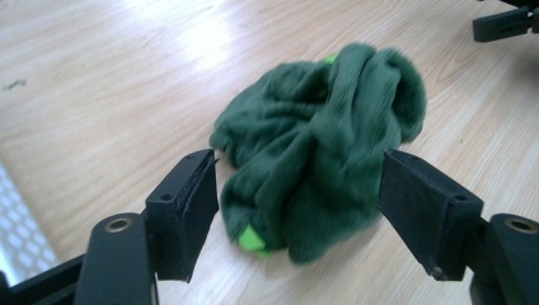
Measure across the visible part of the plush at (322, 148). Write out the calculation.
True size ≈ 12.9 cm
Opposite edges: (297, 62), (348, 237)
Apparent size = √((348 − 297)² + (237 − 62)²) = 182 px
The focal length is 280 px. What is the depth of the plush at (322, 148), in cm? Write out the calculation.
Distance = focal length × true size ÷ apparent size = 280 × 12.9 ÷ 182 = 19.8 cm
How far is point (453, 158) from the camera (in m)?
0.240
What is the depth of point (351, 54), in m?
0.156
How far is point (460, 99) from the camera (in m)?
0.280
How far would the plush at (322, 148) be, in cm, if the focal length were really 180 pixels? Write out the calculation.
Distance = focal length × true size ÷ apparent size = 180 × 12.9 ÷ 182 = 12.8 cm
